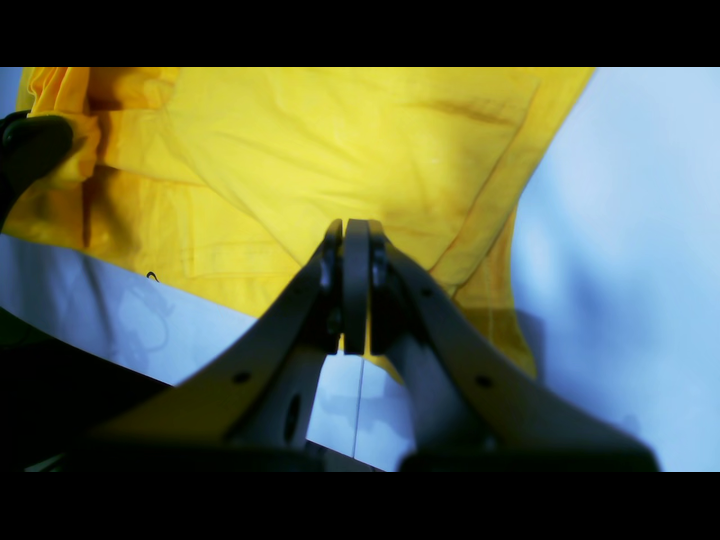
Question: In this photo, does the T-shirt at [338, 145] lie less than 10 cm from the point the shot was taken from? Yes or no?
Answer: no

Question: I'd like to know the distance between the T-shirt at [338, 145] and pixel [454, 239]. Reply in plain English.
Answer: My estimate is 9.3 cm.

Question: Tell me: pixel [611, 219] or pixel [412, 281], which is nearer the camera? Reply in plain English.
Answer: Closer: pixel [412, 281]

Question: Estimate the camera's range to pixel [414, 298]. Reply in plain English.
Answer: Close to 8.1 cm.

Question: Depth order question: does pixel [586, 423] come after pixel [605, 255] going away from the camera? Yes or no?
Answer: no

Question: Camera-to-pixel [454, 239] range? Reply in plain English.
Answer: 17.7 cm.

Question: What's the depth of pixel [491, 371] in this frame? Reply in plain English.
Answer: Roughly 6.0 cm from the viewpoint.

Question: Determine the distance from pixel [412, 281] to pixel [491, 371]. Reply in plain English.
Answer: approx 3.4 cm

